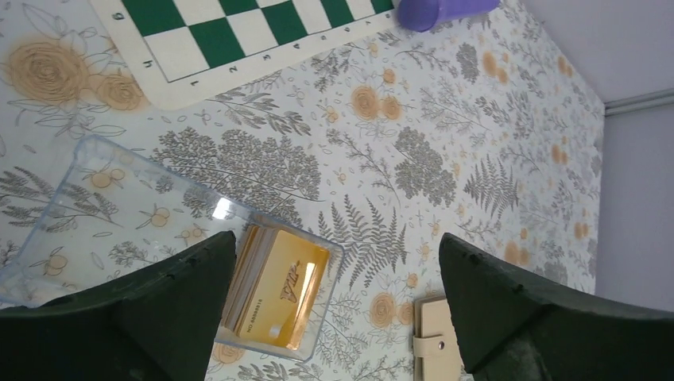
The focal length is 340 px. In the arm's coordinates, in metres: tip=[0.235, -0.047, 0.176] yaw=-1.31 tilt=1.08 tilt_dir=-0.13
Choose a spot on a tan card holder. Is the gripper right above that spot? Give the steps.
Tan card holder: pixel (436, 344)
Where the gripper would land: (218, 228)
Gap right in the picture ≈ 0.254 m
Gap up in the picture ≈ -0.140 m
Picture right, in the arm's axes = (cos(yaw), sin(yaw)) = (cos(-1.31), sin(-1.31)) = (0.258, -0.966)
Picture up, in the arm's axes = (-sin(yaw), cos(yaw)) = (0.966, 0.258)
Move = gap right · picture right + gap up · picture up = 0.254 · (0.258, -0.966) + (-0.140) · (0.966, 0.258) = (-0.070, -0.281) m
New position = tip + move = (0.235, -0.047) + (-0.070, -0.281) = (0.165, -0.328) m
Length of the move = √((-0.070)² + (-0.281)²) = 0.290 m
Lined up (within 0.02 m)? 0.290 ≥ 0.02, so no
